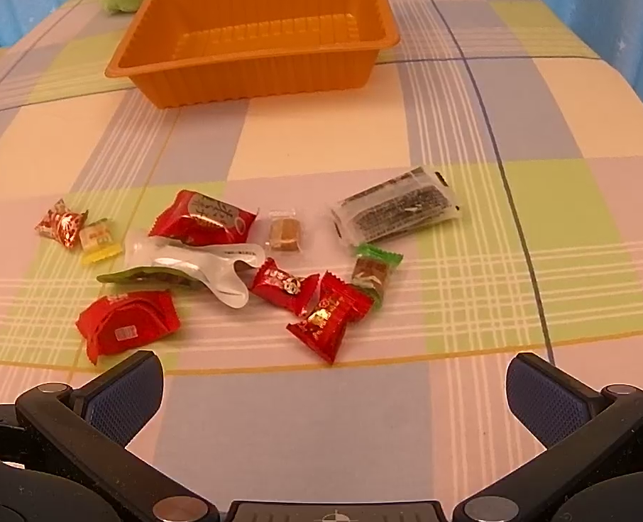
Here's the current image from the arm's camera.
What's the 3D distance point (328, 127) to the empty orange tray located at (257, 83)? Tell me briefly. The distance separating point (328, 127) and the empty orange tray located at (257, 83) is roughly 0.086 m.
How far is the red packet located at (126, 322) from me, looking through this camera? Tell me briefly. The distance between the lens and the red packet located at (126, 322) is 0.307 m.
What's the camera depth reading for the white-green pouch located at (180, 264)? Tell me briefly. In camera coordinates, the white-green pouch located at (180, 264) has a depth of 0.327 m.
What's the depth to point (208, 371)? Tell me briefly. From the viewpoint of this photo, point (208, 371) is 0.302 m away.
Point (382, 100) or point (457, 355): which one is nearer the camera? Tell me briefly. Out of point (382, 100) and point (457, 355), closest to the camera is point (457, 355).
Tell me how far into the scene point (369, 271) sits, measured from the camera. Tell me briefly. Along the camera's viewing axis, point (369, 271) is 0.324 m out.
If I'm looking through this camera, how far away is the empty orange tray located at (257, 83)? Tell me briefly. The empty orange tray located at (257, 83) lies at roughly 0.476 m from the camera.
Please tell me the depth of point (328, 127) as seen from the camera. Tell me briefly. Point (328, 127) sits 0.453 m from the camera.
